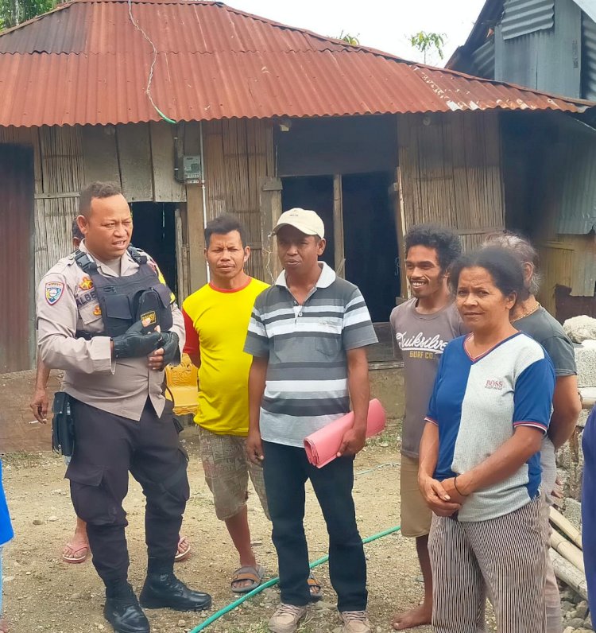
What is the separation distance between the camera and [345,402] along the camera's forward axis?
3.32m

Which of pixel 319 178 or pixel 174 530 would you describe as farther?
pixel 319 178

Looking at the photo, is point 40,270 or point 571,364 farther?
point 40,270

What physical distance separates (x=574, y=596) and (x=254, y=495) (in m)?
2.69

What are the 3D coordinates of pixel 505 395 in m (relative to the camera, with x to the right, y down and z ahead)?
(0.67, 0.26, 2.49)

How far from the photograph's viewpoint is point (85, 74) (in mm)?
7367

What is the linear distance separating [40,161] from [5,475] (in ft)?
9.41

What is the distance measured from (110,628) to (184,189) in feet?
15.4

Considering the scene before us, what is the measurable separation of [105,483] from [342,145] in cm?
516

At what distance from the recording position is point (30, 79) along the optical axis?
7145mm

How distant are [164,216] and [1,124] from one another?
3878 mm

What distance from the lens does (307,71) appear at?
7.75 m

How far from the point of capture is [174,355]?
3.55 meters

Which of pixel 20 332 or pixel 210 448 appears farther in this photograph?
pixel 20 332

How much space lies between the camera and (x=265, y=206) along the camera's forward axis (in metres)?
7.46

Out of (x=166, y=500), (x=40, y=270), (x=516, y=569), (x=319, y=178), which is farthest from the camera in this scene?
(x=319, y=178)

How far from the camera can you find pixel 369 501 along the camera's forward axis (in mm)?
5594

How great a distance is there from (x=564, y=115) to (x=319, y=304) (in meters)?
5.49

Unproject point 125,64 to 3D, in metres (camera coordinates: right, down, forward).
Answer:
(-1.70, -2.47, 7.59)

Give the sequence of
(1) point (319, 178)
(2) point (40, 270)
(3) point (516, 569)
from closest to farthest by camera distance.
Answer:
(3) point (516, 569) → (2) point (40, 270) → (1) point (319, 178)

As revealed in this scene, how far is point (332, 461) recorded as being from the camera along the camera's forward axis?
329 cm

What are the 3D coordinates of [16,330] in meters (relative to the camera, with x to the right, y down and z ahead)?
(-2.67, 0.13, 7.31)

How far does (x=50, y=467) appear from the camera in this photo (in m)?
6.68
